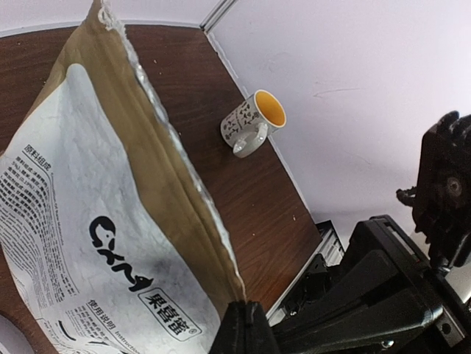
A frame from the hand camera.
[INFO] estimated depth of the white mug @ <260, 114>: 44.5 cm
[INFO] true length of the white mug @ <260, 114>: 14.1 cm
